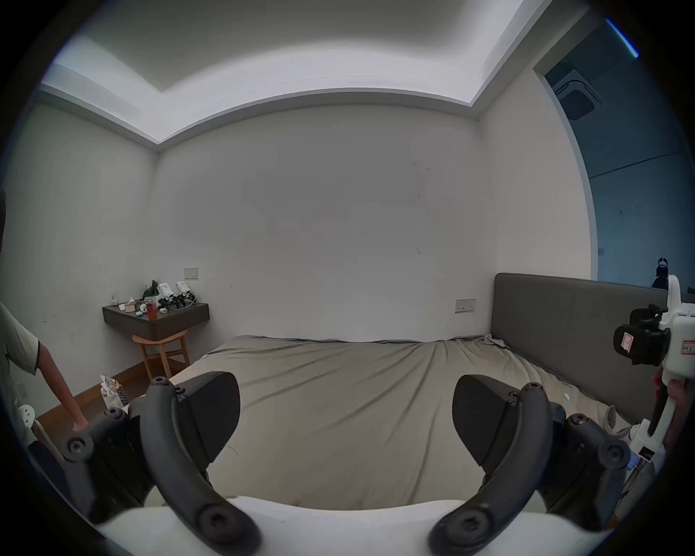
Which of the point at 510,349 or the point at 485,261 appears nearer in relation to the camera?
the point at 510,349

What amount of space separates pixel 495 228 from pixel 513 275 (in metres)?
0.428

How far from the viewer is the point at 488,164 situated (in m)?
1.270

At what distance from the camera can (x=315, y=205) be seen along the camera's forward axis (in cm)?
135.2

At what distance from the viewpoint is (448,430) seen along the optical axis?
51.7 centimetres

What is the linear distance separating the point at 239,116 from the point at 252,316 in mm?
1712

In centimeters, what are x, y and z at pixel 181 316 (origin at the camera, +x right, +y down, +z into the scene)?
(-117.0, 26.3, 112.6)

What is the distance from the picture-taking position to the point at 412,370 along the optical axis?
3.186ft

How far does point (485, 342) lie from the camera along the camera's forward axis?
124.2cm

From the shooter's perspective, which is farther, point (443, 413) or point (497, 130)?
point (497, 130)

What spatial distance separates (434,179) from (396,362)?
1.273 metres

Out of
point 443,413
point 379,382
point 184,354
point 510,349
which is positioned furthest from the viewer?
point 184,354

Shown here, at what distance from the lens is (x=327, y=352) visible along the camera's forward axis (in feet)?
4.039

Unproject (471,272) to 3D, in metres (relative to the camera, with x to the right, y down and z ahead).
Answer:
(0.907, -0.045, 1.344)

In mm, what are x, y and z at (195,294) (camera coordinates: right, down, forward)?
(-1291, 133, 1437)

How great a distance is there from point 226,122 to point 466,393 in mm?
2209

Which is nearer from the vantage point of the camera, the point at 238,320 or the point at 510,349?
the point at 510,349

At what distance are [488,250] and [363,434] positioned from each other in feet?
4.838

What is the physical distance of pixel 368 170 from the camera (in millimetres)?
1320

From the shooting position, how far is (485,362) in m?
0.953

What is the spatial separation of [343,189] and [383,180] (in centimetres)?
28.9

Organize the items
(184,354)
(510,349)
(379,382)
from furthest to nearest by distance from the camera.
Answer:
1. (184,354)
2. (510,349)
3. (379,382)

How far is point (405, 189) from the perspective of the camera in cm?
132.2
